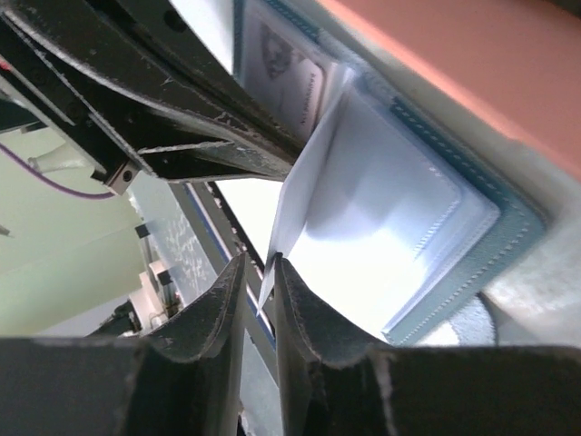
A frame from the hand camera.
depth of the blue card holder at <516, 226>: 10.8 centimetres
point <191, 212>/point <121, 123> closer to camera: point <121, 123>
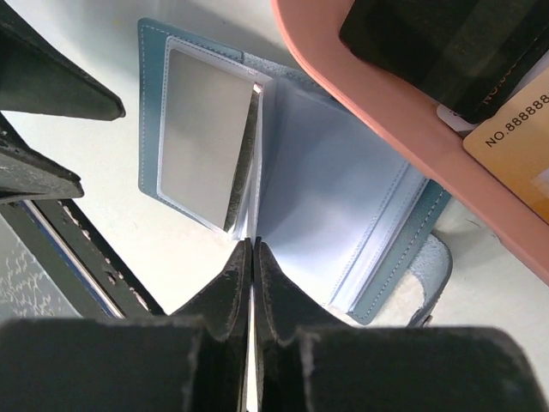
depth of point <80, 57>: 23.2 centimetres
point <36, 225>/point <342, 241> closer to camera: point <342, 241>
